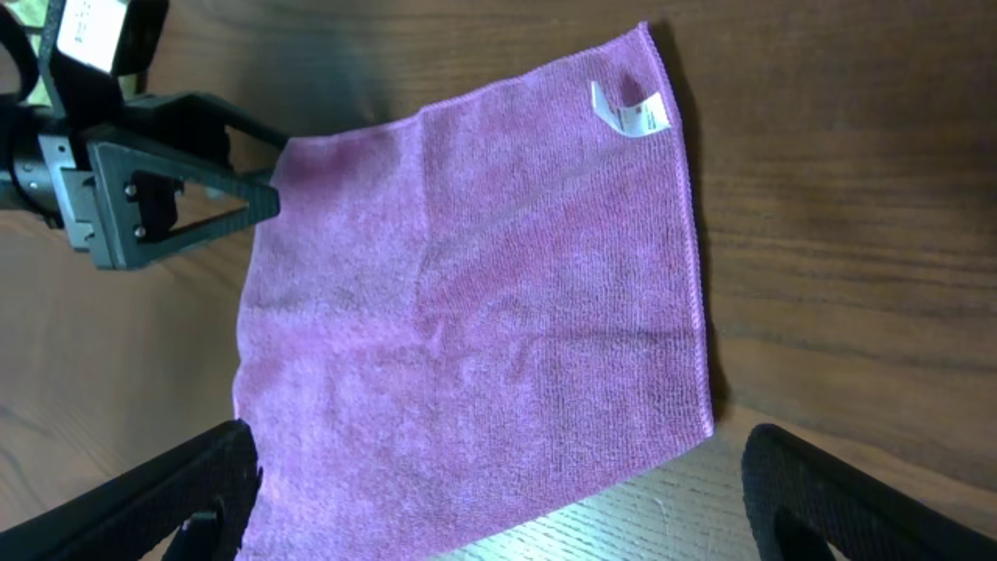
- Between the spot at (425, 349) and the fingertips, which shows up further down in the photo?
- the fingertips
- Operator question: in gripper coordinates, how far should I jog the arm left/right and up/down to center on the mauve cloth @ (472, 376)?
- left 1.1 centimeters, then down 7.9 centimeters
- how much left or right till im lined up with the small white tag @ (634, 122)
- right 6.2 centimeters
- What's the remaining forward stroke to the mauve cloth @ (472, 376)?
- 13.8 centimeters
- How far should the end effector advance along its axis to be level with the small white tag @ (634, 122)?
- 16.2 centimeters
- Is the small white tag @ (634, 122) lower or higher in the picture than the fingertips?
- higher
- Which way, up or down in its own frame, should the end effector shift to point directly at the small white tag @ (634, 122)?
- up
